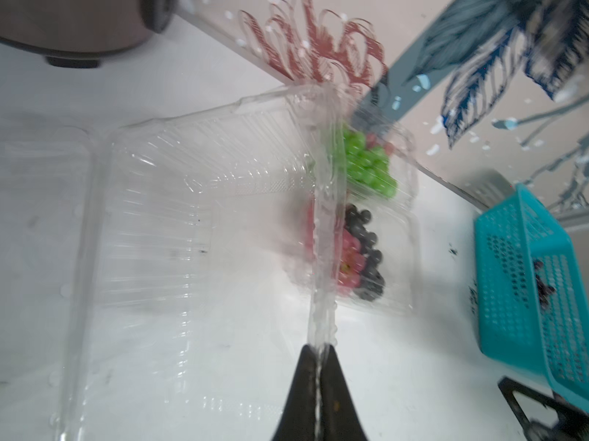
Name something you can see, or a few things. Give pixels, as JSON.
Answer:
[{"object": "empty clear container", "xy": [193, 229]}]

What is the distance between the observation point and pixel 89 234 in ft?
0.72

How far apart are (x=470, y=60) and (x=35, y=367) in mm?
563

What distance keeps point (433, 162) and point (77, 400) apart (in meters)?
0.62

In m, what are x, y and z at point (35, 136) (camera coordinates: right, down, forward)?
(-0.211, -0.065, 0.221)

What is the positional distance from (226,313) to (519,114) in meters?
0.55

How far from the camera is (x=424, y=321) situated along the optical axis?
0.38 meters

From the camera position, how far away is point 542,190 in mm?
549

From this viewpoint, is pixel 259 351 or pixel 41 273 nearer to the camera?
pixel 41 273

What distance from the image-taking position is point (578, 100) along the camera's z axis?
0.36 m

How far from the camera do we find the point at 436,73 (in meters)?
0.37

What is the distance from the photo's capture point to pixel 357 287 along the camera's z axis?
0.941ft

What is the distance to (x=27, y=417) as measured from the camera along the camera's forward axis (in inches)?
7.09

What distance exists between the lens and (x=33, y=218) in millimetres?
207

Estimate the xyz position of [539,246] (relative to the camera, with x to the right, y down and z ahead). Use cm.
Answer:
(60.7, 6.1, 56.2)

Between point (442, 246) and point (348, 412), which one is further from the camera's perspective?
point (442, 246)

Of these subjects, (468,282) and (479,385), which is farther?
(468,282)

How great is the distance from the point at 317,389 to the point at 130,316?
7.86 inches
